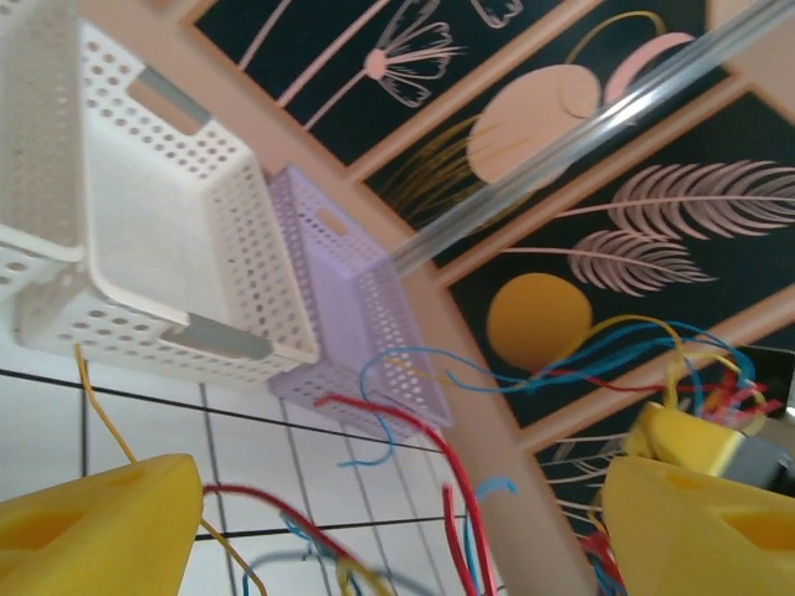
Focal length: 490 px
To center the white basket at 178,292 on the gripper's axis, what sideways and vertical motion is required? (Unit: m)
0.200 m left, 0.118 m down

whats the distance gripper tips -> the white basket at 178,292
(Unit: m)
0.404 m

